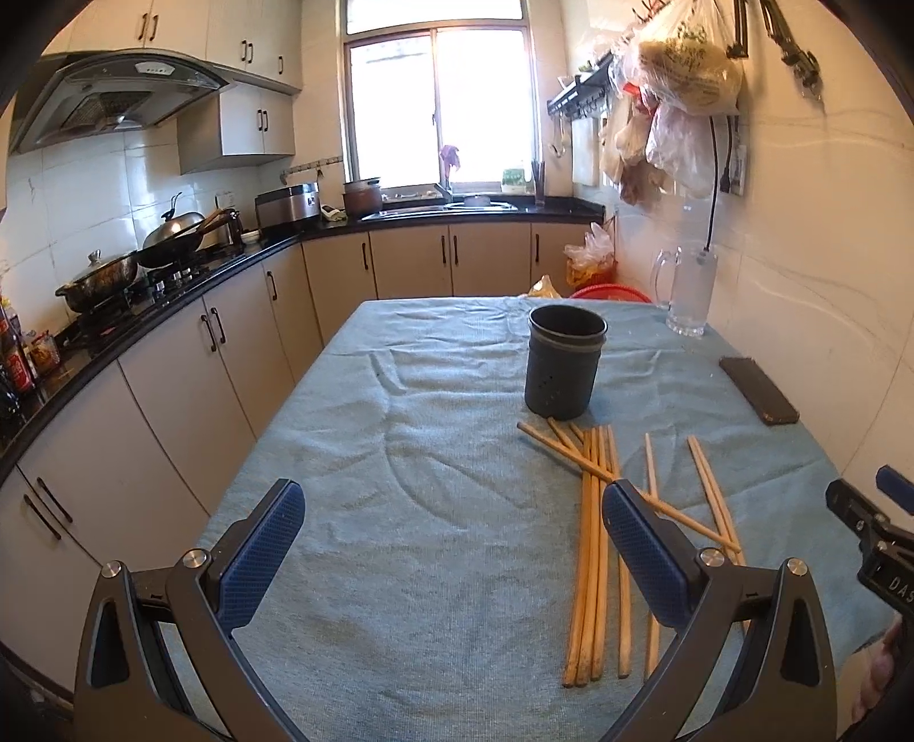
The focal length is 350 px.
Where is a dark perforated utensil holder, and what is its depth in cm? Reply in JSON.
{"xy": [566, 336], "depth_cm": 30.7}
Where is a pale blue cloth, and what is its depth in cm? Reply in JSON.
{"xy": [414, 612], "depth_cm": 19.6}
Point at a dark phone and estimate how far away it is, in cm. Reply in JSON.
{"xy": [750, 369], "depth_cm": 40.5}
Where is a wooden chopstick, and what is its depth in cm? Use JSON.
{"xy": [534, 434], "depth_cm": 33.1}
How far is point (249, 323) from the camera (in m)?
1.145
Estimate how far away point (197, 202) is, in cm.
126.9
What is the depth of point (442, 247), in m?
1.504
